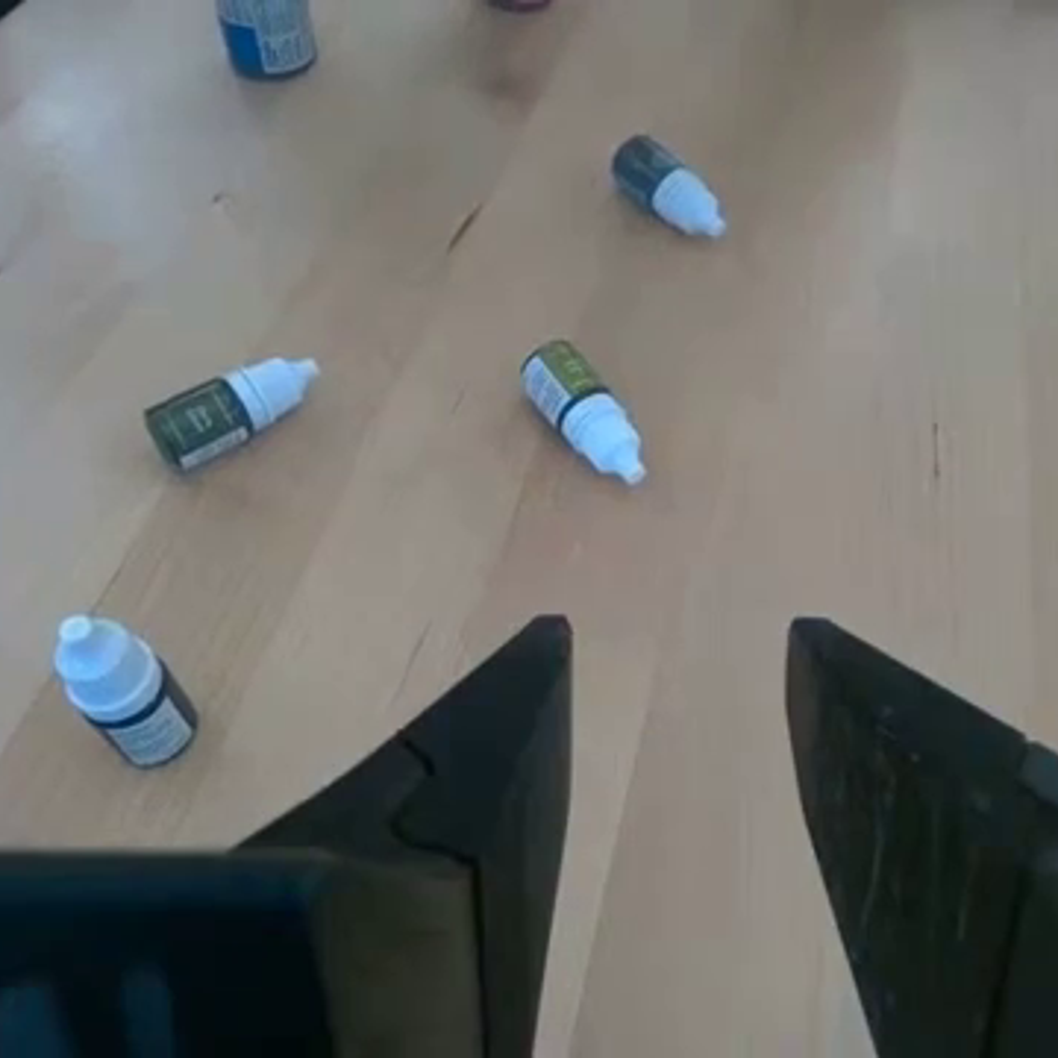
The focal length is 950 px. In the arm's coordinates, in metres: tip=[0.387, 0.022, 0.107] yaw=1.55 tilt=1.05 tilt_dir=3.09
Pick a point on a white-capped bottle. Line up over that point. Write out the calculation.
White-capped bottle: pixel (130, 700)
Going straight down, the gripper lands at: (609, 960)
Offset right in the image ≈ -0.099 m
Offset up in the image ≈ 0.041 m
Image right, in the arm's axes = (cos(yaw), sin(yaw)) = (cos(1.55), sin(1.55)) = (0.021, 1.000)
Image up, in the arm's axes = (-sin(yaw), cos(yaw)) = (-1.000, 0.021)
Move = offset right * image right + offset up * image up = -0.099 * (0.021, 1.000) + 0.041 * (-1.000, 0.021) = (-0.043, -0.098) m
Target = tip + move = (0.387, 0.022) + (-0.043, -0.098) = (0.344, -0.076) m
Distance to move = sqrt((-0.043)^2 + (-0.098)^2) = 0.107 m
Already lined up (within 0.02 m)? 0.107 >= 0.02, so no
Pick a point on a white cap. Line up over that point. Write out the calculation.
White cap: pixel (268, 383)
Going straight down, the gripper lands at: (609, 960)
Offset right in the image ≈ -0.094 m
Offset up in the image ≈ 0.143 m
Image right, in the arm's axes = (cos(yaw), sin(yaw)) = (cos(1.55), sin(1.55)) = (0.021, 1.000)
Image up, in the arm's axes = (-sin(yaw), cos(yaw)) = (-1.000, 0.021)
Move = offset right * image right + offset up * image up = -0.094 * (0.021, 1.000) + 0.143 * (-1.000, 0.021) = (-0.145, -0.091) m
Target = tip + move = (0.387, 0.022) + (-0.145, -0.091) = (0.242, -0.069) m
Distance to move = sqrt((-0.145)^2 + (-0.091)^2) = 0.171 m
Already lined up (within 0.02 m)? 0.171 >= 0.02, so no
